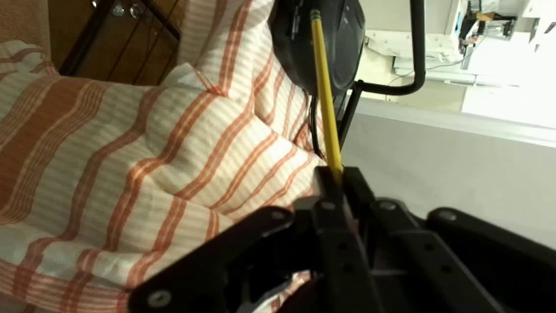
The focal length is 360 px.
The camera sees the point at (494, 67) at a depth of 280.2 cm.
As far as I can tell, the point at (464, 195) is 114.5 cm from the camera.
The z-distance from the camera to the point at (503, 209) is 110.9 cm.
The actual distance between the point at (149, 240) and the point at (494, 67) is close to 320.9 cm.
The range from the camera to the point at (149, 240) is 20.7 cm.
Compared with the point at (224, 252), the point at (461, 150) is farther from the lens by 101.5 cm.
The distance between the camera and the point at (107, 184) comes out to 21.1 cm.
